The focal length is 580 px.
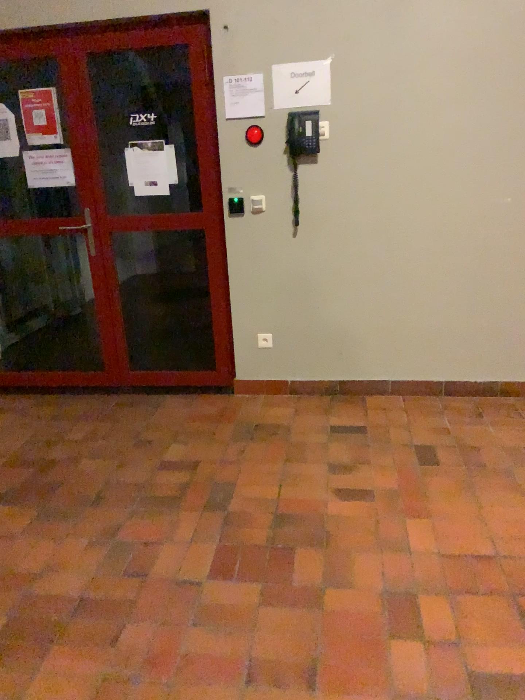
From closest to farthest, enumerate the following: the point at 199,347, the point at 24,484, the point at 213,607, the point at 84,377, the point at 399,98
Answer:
the point at 213,607 → the point at 24,484 → the point at 399,98 → the point at 84,377 → the point at 199,347

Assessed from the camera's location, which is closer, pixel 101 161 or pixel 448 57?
pixel 448 57

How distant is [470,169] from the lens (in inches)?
118

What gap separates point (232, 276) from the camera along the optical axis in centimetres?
338

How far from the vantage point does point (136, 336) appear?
462 centimetres

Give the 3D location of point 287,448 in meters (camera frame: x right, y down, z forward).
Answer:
(0.13, 0.53, 2.90)

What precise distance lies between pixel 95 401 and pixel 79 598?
1.78 m

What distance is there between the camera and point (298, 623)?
1806 millimetres

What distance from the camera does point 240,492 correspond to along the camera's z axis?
2533mm

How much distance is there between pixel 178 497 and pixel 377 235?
5.71 feet

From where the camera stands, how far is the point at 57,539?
89.9 inches

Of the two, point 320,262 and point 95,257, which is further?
point 95,257

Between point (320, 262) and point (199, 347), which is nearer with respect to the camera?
point (320, 262)

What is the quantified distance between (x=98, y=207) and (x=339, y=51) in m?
1.61

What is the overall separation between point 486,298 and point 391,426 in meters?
0.90

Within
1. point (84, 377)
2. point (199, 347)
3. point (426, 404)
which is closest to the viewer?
point (426, 404)

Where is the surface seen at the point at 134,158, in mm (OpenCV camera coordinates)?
(-735, -1060, 3340)

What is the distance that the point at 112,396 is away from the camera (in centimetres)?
369

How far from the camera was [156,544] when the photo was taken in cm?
221

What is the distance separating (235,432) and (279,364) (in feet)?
1.95

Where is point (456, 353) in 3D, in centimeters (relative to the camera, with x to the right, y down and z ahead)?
(113, 6, 333)

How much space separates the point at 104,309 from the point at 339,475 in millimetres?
1861

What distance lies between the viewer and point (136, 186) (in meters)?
3.38
